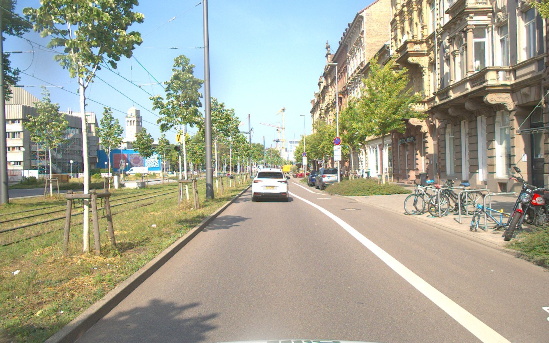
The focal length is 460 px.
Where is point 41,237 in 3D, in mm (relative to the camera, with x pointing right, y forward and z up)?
(-5722, 11112, -1579)

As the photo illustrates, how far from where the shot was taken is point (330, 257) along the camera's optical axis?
26.5ft

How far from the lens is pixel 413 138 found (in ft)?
117

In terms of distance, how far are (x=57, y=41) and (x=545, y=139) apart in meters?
18.0

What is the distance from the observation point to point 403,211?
16.1 metres

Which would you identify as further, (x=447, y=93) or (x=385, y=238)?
(x=447, y=93)

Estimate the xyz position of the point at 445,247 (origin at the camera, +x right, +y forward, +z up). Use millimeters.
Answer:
(3293, 9108, -1481)

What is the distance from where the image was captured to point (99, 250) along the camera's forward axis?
330 inches

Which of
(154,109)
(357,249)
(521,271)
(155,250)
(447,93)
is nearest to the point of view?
(521,271)

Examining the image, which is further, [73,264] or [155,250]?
[155,250]

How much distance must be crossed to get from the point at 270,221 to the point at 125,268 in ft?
23.6

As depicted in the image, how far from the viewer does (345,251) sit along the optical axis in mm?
8657

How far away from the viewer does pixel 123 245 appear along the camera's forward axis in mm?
8742

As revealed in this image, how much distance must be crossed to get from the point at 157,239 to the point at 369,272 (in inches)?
184

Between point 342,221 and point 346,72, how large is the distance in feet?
188

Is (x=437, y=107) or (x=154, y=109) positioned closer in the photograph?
(x=154, y=109)

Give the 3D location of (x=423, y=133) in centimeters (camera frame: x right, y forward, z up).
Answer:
(1088, 3490, 255)

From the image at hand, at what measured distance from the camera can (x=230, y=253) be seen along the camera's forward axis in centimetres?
854

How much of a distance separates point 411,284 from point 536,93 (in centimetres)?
1632

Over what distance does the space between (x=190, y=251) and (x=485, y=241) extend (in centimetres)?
607

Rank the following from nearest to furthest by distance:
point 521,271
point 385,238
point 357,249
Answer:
point 521,271
point 357,249
point 385,238

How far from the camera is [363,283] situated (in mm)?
6329

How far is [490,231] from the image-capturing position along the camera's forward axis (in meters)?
10.8
